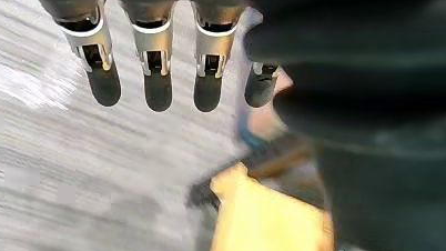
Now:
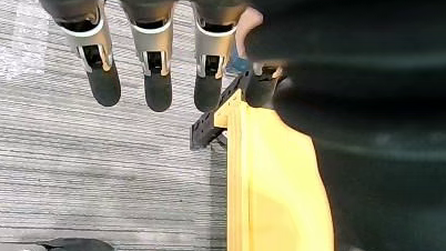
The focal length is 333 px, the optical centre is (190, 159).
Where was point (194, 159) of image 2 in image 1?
[186, 217]
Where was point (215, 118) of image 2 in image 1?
[214, 183]
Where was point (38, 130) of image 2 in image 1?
[41, 158]
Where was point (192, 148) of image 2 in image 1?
[186, 206]
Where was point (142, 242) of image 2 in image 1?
out of view
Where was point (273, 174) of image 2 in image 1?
out of view
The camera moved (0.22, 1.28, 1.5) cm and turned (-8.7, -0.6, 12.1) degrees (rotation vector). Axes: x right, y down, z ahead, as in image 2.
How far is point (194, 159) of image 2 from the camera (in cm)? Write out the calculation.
Same point in image 1: (186, 217)
Lens distortion: small
With the camera's turn undone = (186, 217) rotated by (8.7, 0.6, -12.1) degrees = (196, 165)
Parallax in y = 165 - 159 = 6 px, too small to triangulate
Depth ~ 61.5 cm
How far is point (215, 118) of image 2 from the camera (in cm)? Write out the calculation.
Same point in image 1: (214, 183)
Lens distortion: small
With the camera's turn undone = (214, 183) rotated by (8.7, 0.6, -12.1) degrees = (217, 127)
Parallax in y = 127 - 118 = 9 px, too small to triangulate
Depth ~ 52.9 cm
